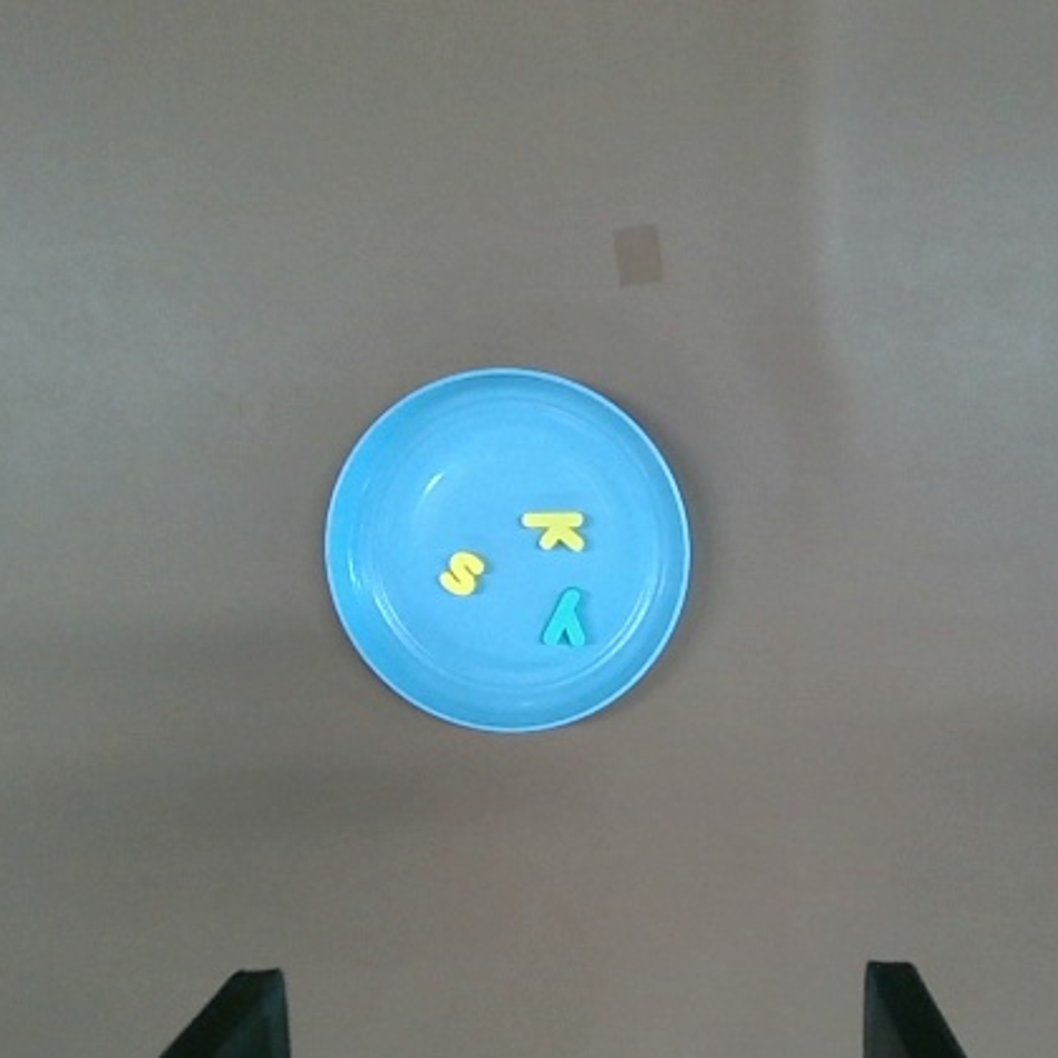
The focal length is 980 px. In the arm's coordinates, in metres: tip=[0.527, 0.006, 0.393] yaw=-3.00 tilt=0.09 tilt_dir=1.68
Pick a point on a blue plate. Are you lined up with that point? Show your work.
Blue plate: at (510, 535)
Where the gripper would land: (626, 600)
Offset right in the image ≈ -0.065 m
Offset up in the image ≈ 0.039 m
Image right, in the arm's axes = (cos(yaw), sin(yaw)) = (cos(-3.00), sin(-3.00)) = (-0.990, -0.141)
Image up, in the arm's axes = (-sin(yaw), cos(yaw)) = (0.141, -0.990)
Move = offset right · image right + offset up · image up = -0.065 · (-0.990, -0.141) + 0.039 · (0.141, -0.990) = (0.070, -0.029) m
Goal = tip + move = (0.527, 0.006) + (0.070, -0.029) = (0.597, -0.023) m
Length of the move = √(0.070² + (-0.029)²) = 0.076 m
Lined up (within 0.02 m)? 0.076 ≥ 0.02, so no
